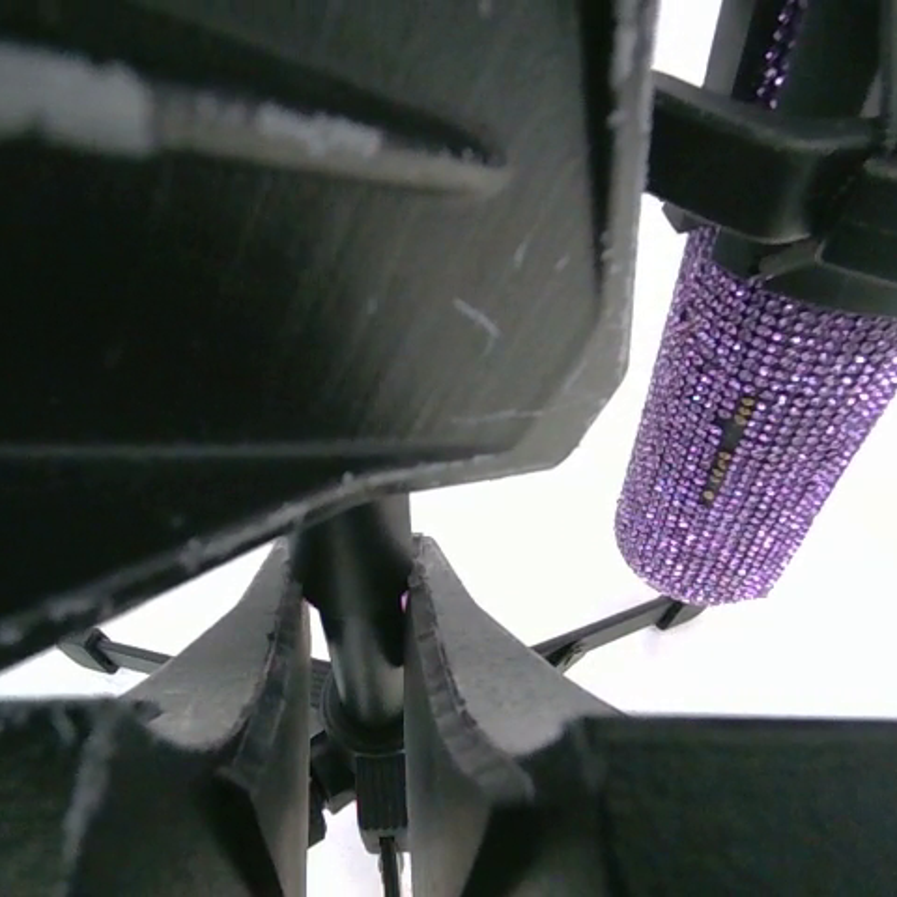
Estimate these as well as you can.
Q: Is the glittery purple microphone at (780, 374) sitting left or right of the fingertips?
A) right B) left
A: A)
